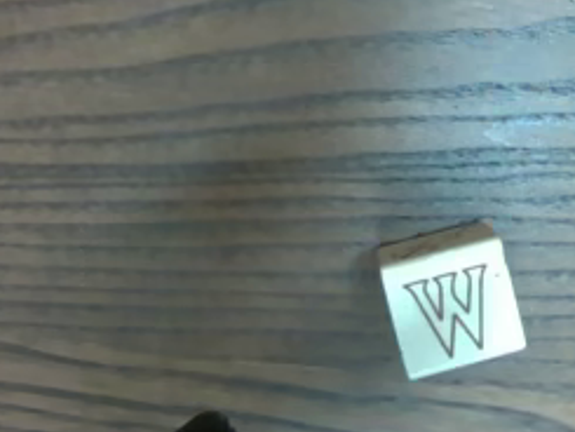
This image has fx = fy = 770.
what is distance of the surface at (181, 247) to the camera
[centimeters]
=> approximately 21.8 centimeters
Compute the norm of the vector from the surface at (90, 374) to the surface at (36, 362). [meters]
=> approximately 0.014 meters
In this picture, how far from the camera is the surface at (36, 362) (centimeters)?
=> approximately 22.5 centimeters
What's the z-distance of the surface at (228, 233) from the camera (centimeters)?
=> approximately 21.6 centimeters
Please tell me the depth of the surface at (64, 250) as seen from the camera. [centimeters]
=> approximately 22.1 centimeters
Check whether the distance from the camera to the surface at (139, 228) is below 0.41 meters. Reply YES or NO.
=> YES
